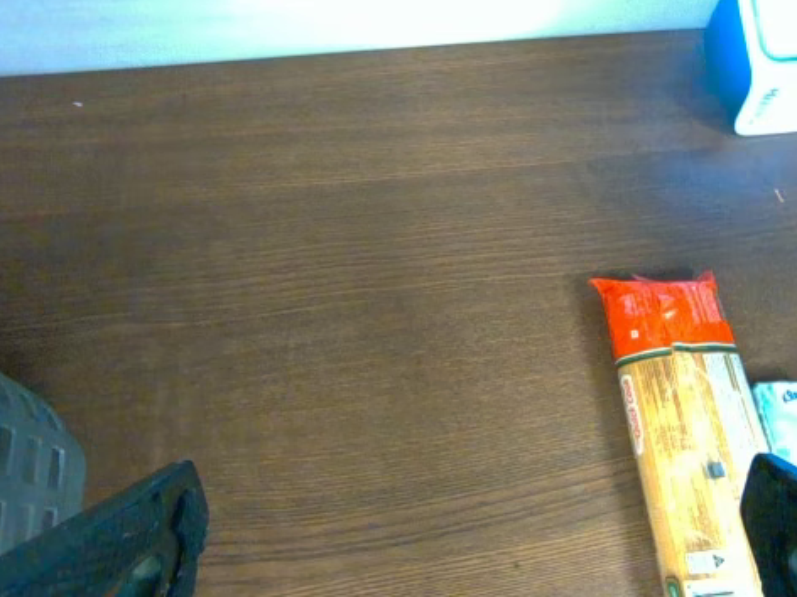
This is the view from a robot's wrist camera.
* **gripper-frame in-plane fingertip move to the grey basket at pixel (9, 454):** Left by 0.223 m / down by 0.110 m.
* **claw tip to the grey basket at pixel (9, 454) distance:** 0.279 m.
